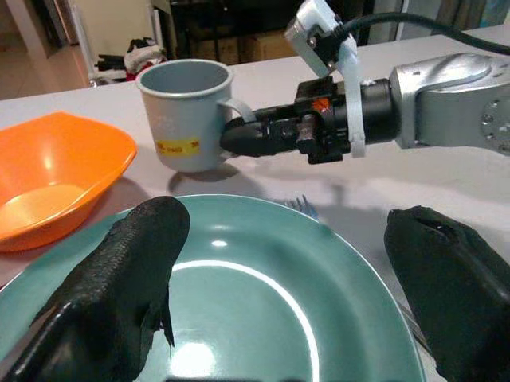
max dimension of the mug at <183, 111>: 11 cm
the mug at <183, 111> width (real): 7 cm
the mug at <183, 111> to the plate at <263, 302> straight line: 16 cm
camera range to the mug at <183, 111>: 26 cm
